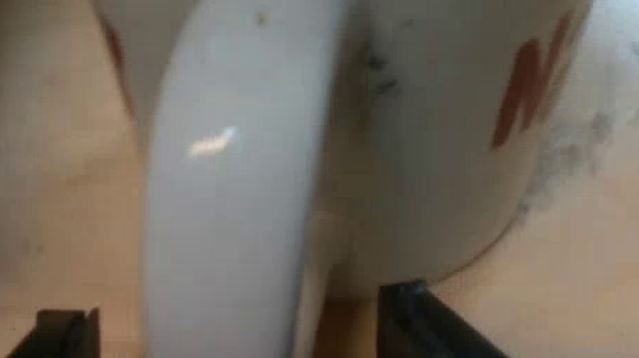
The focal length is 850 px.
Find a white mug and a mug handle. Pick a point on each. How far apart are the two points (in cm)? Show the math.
White mug: at (343, 3), depth ≈ 9.1 cm
Mug handle: at (232, 292), depth ≈ 7.9 cm
Offset across the image ≈ 3.2 cm
Depth offset = 9.1 - 7.9 = 1.2 cm
Total distance = √(offset across the image² + depth offset²) = √(3.2² + 1.2²) = 3.4 cm
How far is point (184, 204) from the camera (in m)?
0.079
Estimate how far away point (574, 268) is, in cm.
16.0
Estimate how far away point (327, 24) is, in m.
0.087
